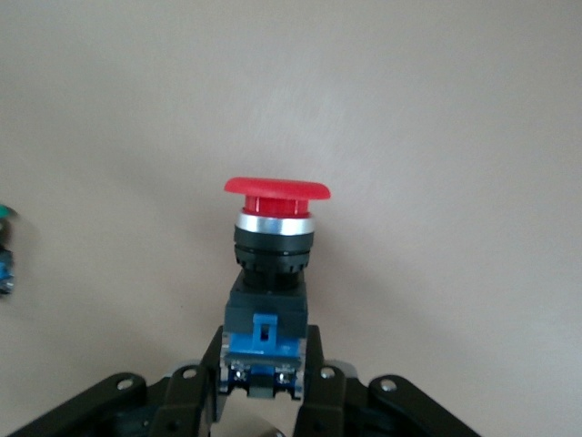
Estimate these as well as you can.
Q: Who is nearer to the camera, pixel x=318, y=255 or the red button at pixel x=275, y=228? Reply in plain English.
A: Of the two, pixel x=318, y=255 and the red button at pixel x=275, y=228, the one nearest the camera is the red button at pixel x=275, y=228.
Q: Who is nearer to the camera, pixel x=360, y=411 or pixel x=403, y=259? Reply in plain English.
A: Of the two, pixel x=360, y=411 and pixel x=403, y=259, the one nearest the camera is pixel x=360, y=411.
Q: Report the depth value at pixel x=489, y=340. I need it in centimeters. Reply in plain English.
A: In this image, the depth of pixel x=489, y=340 is roughly 29.1 centimeters.
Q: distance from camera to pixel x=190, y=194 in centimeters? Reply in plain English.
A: Pixel x=190, y=194 lies at roughly 28.8 centimeters from the camera.
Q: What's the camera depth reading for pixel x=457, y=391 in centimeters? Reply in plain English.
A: From the viewpoint of this photo, pixel x=457, y=391 is 29.7 centimeters away.
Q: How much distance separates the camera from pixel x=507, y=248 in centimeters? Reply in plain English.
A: Pixel x=507, y=248 appears at a camera distance of 28.3 centimeters.
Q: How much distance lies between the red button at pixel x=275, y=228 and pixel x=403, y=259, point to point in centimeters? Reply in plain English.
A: Pixel x=403, y=259 lies at a distance from the red button at pixel x=275, y=228 of about 19.4 centimeters.
